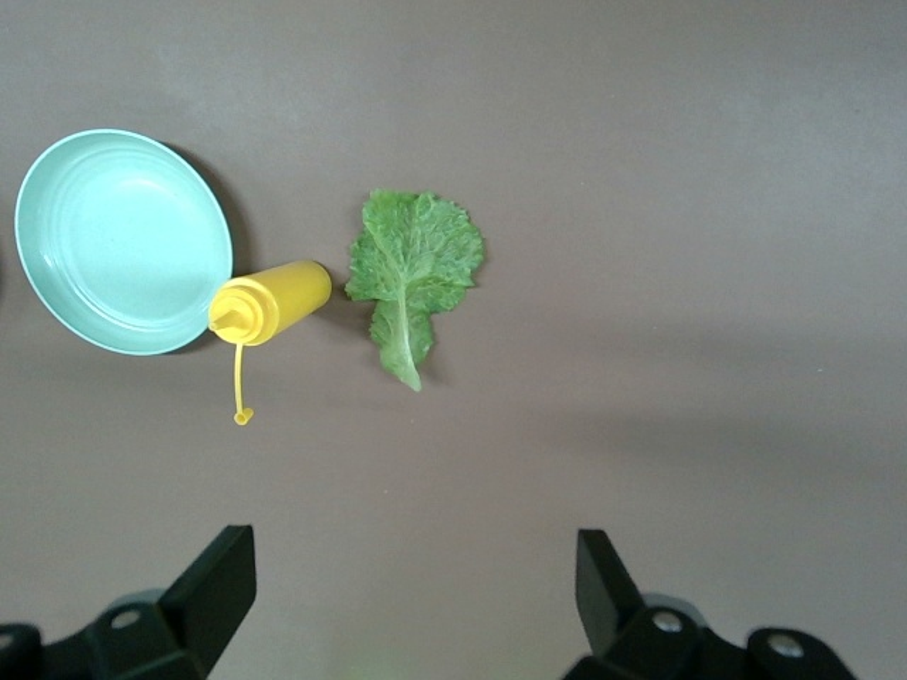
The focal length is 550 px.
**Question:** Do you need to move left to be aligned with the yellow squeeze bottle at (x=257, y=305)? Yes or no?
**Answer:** yes

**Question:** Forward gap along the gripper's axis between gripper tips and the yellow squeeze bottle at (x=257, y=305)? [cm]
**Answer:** 20.7

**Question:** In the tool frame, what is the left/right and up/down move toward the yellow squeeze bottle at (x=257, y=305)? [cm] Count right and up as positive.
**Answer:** (-11.9, 6.1)

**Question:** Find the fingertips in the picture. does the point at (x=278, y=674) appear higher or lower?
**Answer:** lower

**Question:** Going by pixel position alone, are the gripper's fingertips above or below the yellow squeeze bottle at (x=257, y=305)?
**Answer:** below

